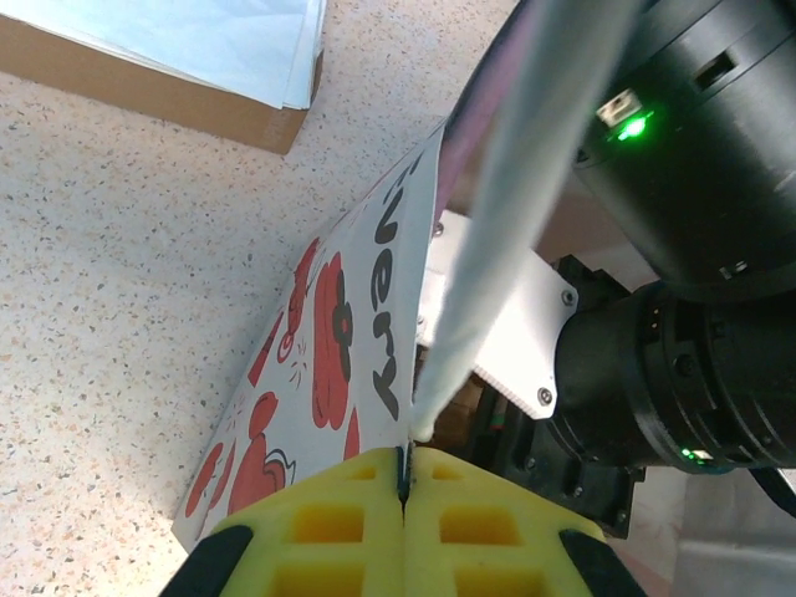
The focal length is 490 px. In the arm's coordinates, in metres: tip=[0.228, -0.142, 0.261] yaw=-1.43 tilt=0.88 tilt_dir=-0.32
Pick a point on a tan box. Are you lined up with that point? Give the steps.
Tan box: at (34, 55)
Spot straight below the gripper: (302, 461)
Error right in the image: about -0.136 m
Error up in the image: about 0.226 m
Image right, in the arm's axes = (cos(yaw), sin(yaw)) = (cos(-1.43), sin(-1.43)) = (0.140, -0.990)
Image up, in the arm's axes = (-sin(yaw), cos(yaw)) = (0.990, 0.140)
Move = error right * image right + error up * image up = -0.136 * (0.140, -0.990) + 0.226 * (0.990, 0.140) = (0.205, 0.166) m
Goal = tip + move = (0.228, -0.142) + (0.205, 0.166) = (0.433, 0.024) m
Length of the move = sqrt(0.205^2 + 0.166^2) = 0.264 m
Lined up (within 0.02 m)? 0.264 >= 0.02, so no
